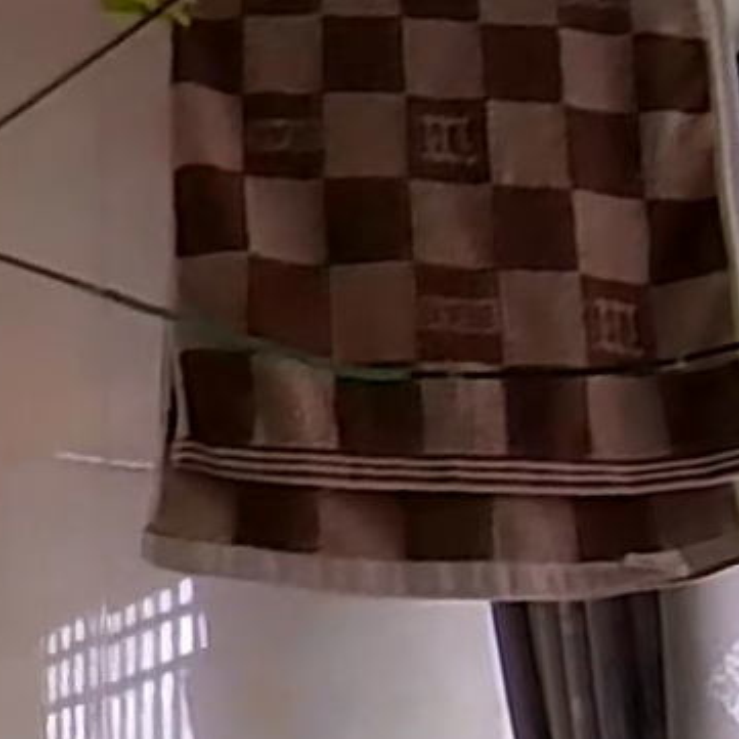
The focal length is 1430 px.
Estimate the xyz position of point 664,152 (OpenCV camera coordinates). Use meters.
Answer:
(0.171, -0.126, 0.842)

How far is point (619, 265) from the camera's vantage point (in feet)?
2.63

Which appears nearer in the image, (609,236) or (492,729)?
(609,236)

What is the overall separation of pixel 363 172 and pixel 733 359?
0.746ft

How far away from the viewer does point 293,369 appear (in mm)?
757

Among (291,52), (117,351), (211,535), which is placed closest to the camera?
(211,535)

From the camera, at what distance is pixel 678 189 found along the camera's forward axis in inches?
32.89

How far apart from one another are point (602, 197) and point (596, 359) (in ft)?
0.34

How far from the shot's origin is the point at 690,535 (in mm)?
766

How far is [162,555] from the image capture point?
0.74m

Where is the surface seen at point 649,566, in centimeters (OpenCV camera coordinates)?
(14.4, 10.1, 74.3)

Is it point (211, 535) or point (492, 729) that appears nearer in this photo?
point (211, 535)

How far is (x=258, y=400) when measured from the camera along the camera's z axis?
75.7cm

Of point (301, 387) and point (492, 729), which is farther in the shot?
point (492, 729)

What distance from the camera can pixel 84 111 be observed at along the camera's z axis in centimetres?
111.7

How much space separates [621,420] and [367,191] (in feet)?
0.62

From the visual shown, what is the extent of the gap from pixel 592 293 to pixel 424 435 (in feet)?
0.41

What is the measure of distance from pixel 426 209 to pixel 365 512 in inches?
6.87

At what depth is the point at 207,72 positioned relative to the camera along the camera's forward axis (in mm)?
822

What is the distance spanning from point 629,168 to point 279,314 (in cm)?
22.4

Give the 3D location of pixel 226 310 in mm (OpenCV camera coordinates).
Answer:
(-78, -32, 771)

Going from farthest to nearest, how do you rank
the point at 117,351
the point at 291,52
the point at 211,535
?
1. the point at 117,351
2. the point at 291,52
3. the point at 211,535

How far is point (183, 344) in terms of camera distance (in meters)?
0.77
